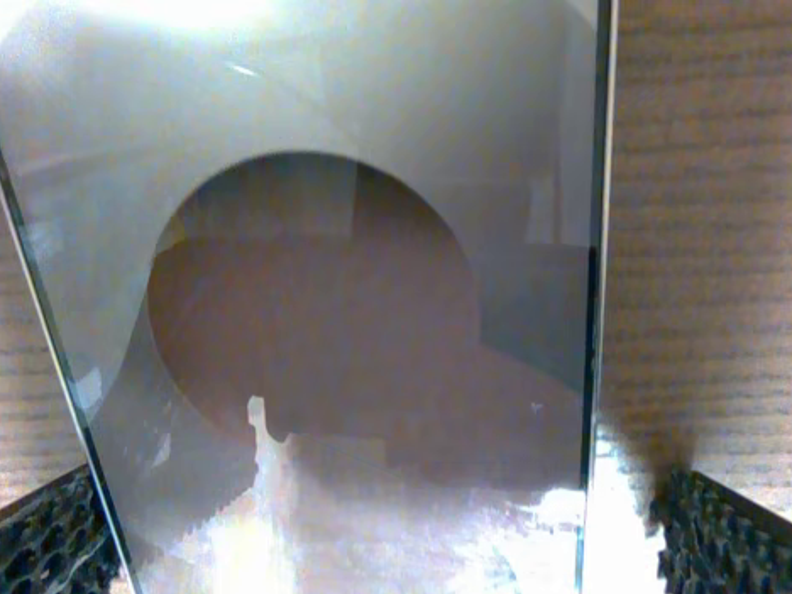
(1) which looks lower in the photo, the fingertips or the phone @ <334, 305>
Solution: The fingertips
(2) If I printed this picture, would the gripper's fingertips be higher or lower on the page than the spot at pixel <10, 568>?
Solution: Higher
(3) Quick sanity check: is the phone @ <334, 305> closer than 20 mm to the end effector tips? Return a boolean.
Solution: False
